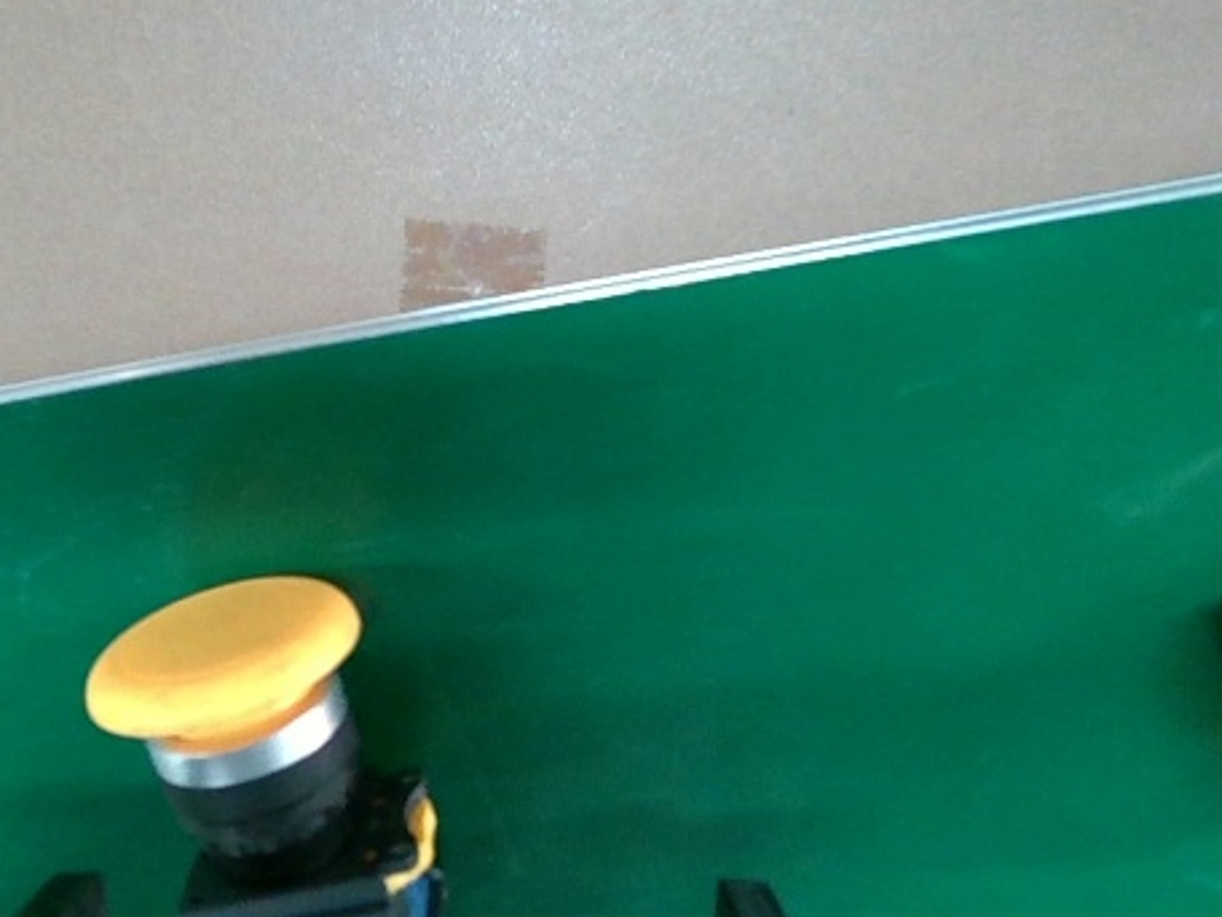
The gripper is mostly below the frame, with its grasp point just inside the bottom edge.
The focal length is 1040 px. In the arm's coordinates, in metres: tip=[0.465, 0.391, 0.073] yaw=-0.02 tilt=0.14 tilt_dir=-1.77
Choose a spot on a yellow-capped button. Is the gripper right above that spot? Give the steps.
Yellow-capped button: pixel (229, 660)
Spot straight below the gripper: (421, 907)
Gap right in the picture ≈ -0.024 m
Gap up in the picture ≈ 0.046 m
Picture right, in the arm's axes = (cos(yaw), sin(yaw)) = (cos(-0.02), sin(-0.02)) = (1.000, -0.020)
Picture up, in the arm's axes = (-sin(yaw), cos(yaw)) = (0.020, 1.000)
Move = gap right × picture right + gap up × picture up = -0.024 × (1.000, -0.020) + 0.046 × (0.020, 1.000) = (-0.023, 0.046) m
New position = tip + move = (0.465, 0.391) + (-0.023, 0.046) = (0.442, 0.437) m
Length of the move = √((-0.023)² + 0.046²) = 0.051 m
Lined up (within 0.02 m)? 0.051 ≥ 0.02, so no
